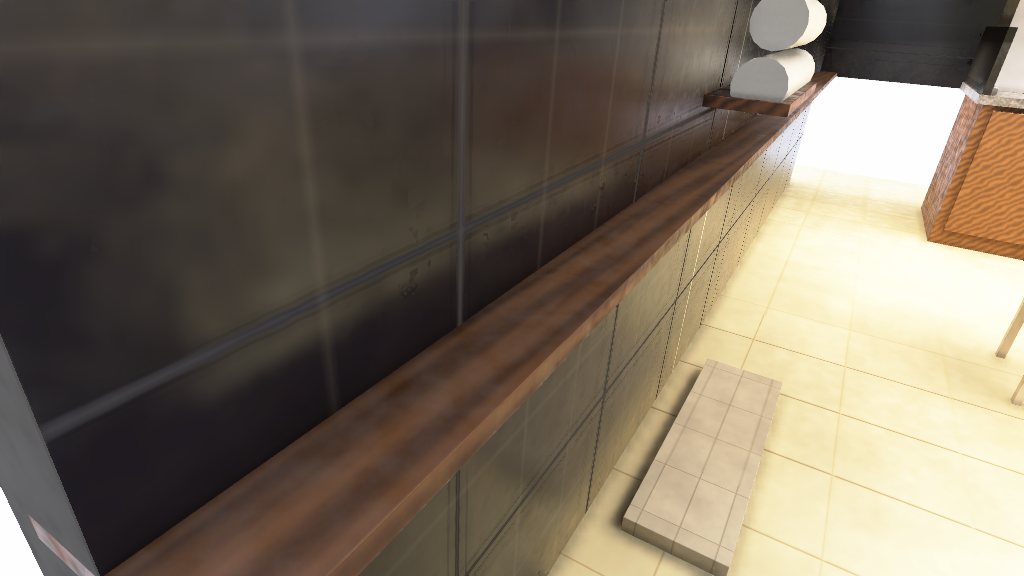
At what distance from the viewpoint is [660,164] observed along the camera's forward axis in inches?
48.76

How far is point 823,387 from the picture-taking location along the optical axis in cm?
212.7

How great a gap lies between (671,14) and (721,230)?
4.479 feet

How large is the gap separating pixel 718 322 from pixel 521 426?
183.1 centimetres

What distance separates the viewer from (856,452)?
1.815 m

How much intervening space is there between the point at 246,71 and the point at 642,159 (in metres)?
0.877

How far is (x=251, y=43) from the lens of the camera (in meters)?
0.358

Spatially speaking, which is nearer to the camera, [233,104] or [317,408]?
[233,104]

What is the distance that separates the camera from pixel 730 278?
2964mm

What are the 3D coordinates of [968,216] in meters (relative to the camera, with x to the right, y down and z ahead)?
(2.775, -0.435, 3.448)

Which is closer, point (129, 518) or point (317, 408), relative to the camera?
point (129, 518)

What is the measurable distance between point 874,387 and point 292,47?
7.831 feet

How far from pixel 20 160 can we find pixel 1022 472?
8.042 ft

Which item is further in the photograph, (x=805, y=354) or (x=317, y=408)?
(x=805, y=354)

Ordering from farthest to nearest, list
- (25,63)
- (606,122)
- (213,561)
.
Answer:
(606,122) > (213,561) > (25,63)

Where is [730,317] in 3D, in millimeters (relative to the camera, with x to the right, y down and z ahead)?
(995, 134, 2582)

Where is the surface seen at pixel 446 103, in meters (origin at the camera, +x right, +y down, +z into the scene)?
(-0.063, -0.176, 0.542)

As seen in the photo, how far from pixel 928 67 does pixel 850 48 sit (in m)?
0.527

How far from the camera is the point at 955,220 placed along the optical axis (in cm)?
348.8

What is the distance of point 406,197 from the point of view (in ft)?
1.735

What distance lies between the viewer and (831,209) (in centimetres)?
414.3

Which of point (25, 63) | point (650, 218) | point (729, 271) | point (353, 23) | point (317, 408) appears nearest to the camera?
point (25, 63)

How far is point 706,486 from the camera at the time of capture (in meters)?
1.583
